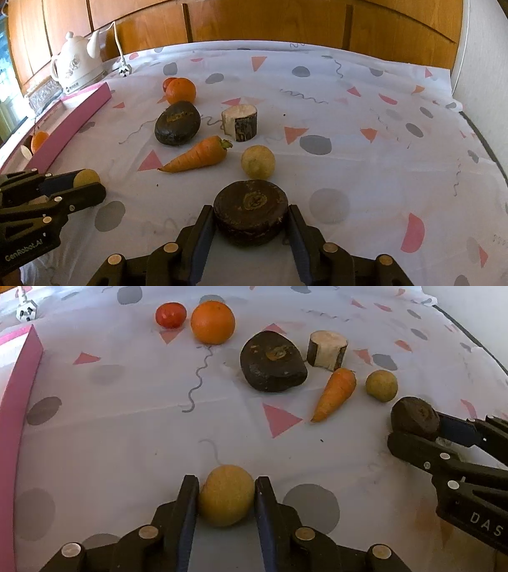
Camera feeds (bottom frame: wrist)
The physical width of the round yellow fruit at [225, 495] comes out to 0.023 m.
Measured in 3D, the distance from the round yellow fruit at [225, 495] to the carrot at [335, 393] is 0.106 m.
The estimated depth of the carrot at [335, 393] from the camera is 0.161 m.
